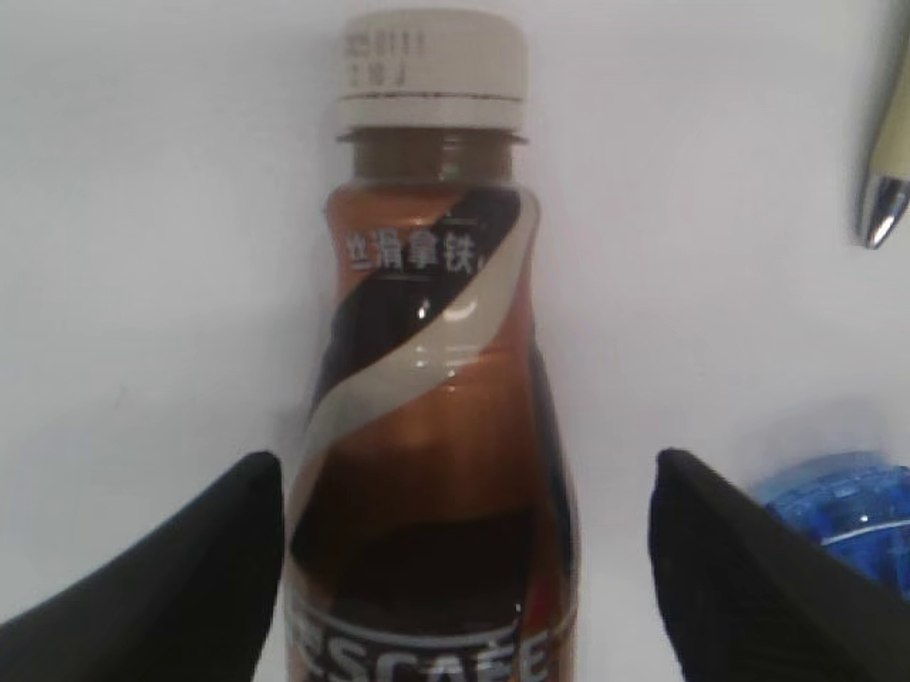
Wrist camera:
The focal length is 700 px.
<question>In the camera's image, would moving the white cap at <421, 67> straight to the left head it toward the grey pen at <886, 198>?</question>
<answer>no</answer>
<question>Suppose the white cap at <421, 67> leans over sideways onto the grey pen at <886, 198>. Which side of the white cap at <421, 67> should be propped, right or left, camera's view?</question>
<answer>right</answer>
